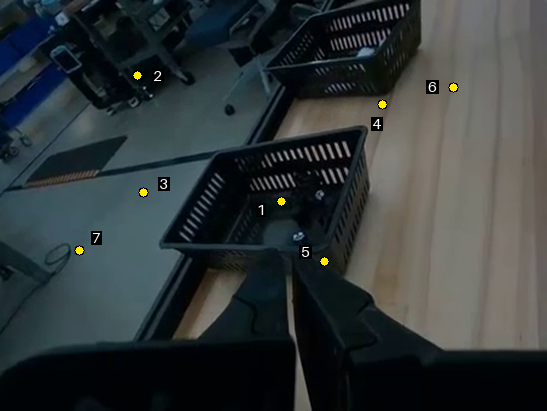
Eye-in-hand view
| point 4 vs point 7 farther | Point 7. |
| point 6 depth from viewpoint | 34.7 centimetres. |
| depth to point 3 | 245.0 centimetres. |
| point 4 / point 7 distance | 237.7 centimetres. |
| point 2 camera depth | 370.1 centimetres. |
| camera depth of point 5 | 24.6 centimetres. |
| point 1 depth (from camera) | 35.8 centimetres. |
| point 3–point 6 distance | 232.0 centimetres. |
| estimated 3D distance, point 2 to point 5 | 391.5 centimetres. |
